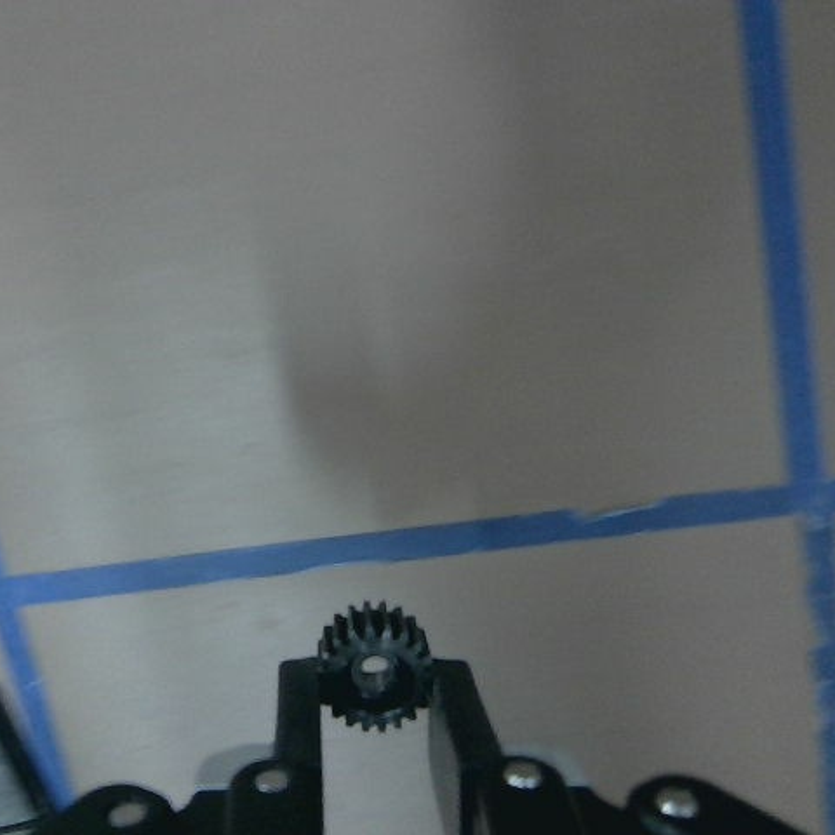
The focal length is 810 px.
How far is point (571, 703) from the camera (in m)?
0.242
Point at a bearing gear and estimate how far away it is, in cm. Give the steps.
Pixel: (373, 653)
Endpoints: (375, 607), (375, 728)
Apparent size = 728 − 607 = 121 px
Actual size ≈ 2.4 cm
Distance from the camera = focal length × actual size / apparent size = 810 × 2.4 / 121 = 16.1 cm
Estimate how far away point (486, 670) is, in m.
0.242
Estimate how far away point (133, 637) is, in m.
0.248
